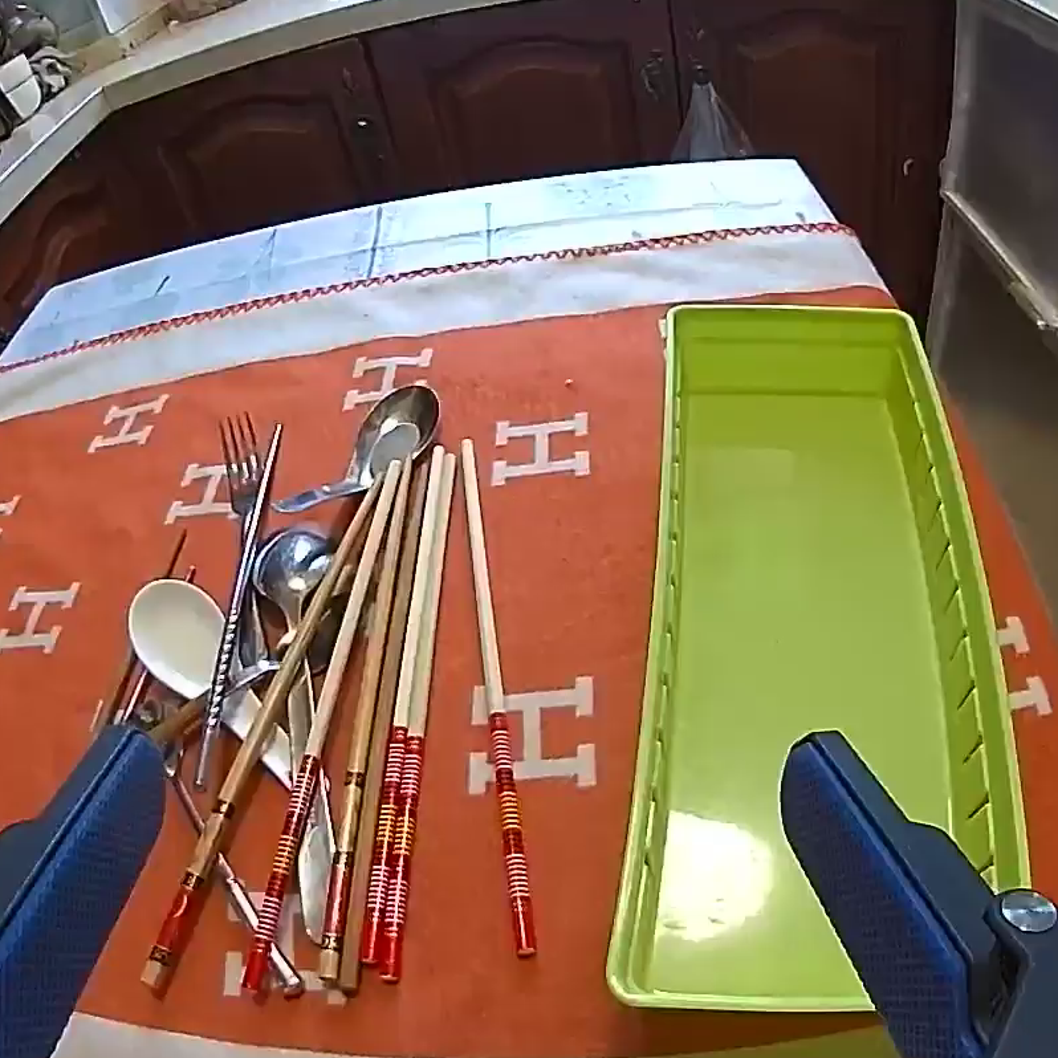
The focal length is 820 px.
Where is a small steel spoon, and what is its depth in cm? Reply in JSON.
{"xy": [397, 431], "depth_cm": 40.2}
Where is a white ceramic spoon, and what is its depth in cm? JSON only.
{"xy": [175, 622], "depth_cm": 33.5}
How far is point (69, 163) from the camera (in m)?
0.814
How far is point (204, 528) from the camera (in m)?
0.399
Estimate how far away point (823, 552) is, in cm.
31.3
